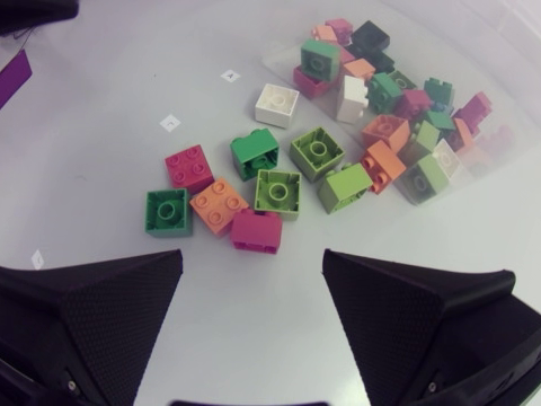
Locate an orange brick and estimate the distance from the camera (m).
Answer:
(219, 205), 0.178 m

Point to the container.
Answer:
[537, 68]

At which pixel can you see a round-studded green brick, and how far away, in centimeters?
[165,211], 18.1 centimeters

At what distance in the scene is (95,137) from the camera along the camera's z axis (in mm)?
221

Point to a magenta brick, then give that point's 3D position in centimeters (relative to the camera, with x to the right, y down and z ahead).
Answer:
(256, 230), at (-0.9, 1.7, 16.1)

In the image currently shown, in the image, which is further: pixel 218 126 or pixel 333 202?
pixel 218 126

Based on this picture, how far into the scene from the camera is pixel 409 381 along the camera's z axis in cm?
4.7

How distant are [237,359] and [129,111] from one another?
0.258m

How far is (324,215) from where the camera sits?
19.9cm

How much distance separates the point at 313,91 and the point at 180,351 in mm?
246

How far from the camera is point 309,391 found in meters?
0.150

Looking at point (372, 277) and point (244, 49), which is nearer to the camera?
point (372, 277)

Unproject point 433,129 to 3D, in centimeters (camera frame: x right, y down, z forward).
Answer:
(10.5, -4.5, 13.5)

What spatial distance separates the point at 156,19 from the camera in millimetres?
306

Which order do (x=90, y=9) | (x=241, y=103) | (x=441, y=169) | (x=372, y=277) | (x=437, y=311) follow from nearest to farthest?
(x=437, y=311), (x=372, y=277), (x=441, y=169), (x=241, y=103), (x=90, y=9)

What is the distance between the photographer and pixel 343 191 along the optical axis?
0.565ft

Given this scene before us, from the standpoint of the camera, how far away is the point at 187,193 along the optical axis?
182 millimetres

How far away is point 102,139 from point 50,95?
17.9 centimetres

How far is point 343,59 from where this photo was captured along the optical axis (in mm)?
159

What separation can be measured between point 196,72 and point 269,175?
0.537 ft

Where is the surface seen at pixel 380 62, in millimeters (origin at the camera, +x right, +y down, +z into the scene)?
(71, -88, 135)
